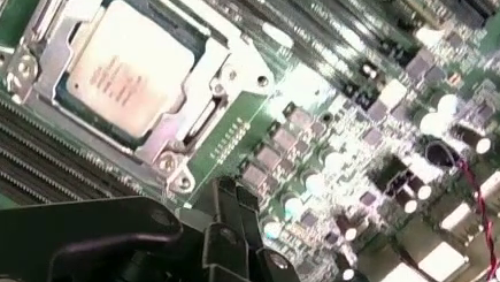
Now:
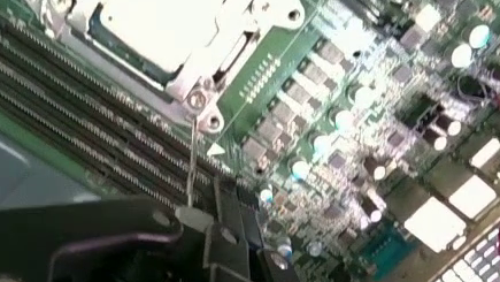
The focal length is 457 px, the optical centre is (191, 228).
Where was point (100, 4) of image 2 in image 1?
[66, 71]
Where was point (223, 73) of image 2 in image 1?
[192, 136]
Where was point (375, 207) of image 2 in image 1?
[348, 265]
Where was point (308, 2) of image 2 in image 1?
[277, 69]
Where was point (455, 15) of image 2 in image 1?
[424, 82]
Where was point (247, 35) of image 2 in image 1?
[216, 100]
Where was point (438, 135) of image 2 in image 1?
[409, 197]
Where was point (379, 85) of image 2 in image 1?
[350, 148]
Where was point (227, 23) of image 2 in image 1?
[194, 90]
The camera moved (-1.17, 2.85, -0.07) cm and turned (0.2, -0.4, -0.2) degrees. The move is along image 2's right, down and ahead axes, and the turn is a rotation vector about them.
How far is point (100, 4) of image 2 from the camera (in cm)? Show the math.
In image 1: (66, 71)
Lens distortion: small
Without the rotation = (66, 71) rotated by (-0.2, 0.4, 0.2) degrees = (70, 73)
Disparity in y = 73 - 4 = 69 px
Pixels from centre = 73 - 228 = -155 px
Depth = (focal length * move down - pixels from centre * move ahead) / disparity = (457 * 2.85 - (-155) * (-0.07)) / 69 = (1302.45 - 10.85) / 69 = 1291.6 / 69 = 18.7 cm
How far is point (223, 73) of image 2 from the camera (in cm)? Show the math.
In image 1: (192, 136)
Lens distortion: small
Without the rotation = (192, 136) rotated by (-0.2, 0.4, 0.2) degrees = (196, 138)
Disparity in y = 138 - 73 = 65 px
Pixels from centre = 138 - 228 = -90 px
Depth = (focal length * move down - pixels from centre * move ahead) / disparity = (457 * 2.85 - (-90) * (-0.07)) / 65 = (1302.45 - 6.3) / 65 = 1296.15 / 65 = 19.9 cm
